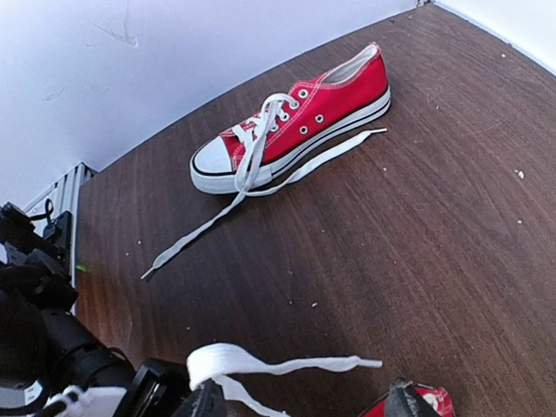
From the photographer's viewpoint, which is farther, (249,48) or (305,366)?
(249,48)

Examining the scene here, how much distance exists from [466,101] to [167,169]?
0.396 metres

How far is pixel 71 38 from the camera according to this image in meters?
0.402

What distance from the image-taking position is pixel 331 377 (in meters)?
0.240

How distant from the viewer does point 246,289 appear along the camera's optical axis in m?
0.309

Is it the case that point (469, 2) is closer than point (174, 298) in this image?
No

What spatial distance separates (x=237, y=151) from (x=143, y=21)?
0.938 feet

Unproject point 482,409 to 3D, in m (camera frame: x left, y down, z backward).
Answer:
(-0.148, 0.148, -0.184)

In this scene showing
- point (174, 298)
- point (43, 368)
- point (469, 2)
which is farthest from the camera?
point (469, 2)

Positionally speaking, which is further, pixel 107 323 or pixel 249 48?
pixel 249 48

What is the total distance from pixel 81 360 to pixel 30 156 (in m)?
0.520

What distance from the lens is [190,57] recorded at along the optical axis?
19.40 inches

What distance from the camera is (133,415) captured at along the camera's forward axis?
137 millimetres

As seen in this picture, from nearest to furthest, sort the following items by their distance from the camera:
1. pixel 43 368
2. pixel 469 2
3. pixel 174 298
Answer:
pixel 43 368, pixel 174 298, pixel 469 2

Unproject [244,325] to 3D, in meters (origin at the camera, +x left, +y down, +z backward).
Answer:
(0.031, 0.104, -0.290)

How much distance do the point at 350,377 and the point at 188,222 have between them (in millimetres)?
245

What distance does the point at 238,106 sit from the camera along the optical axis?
471mm

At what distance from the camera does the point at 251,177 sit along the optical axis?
344 millimetres

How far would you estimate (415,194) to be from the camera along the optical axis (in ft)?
0.991

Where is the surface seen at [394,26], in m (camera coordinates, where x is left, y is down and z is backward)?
(-0.185, -0.298, -0.470)

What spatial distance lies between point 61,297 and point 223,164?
0.676ft

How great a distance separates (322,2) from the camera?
1.602 feet

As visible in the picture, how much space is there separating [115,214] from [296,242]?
0.903ft
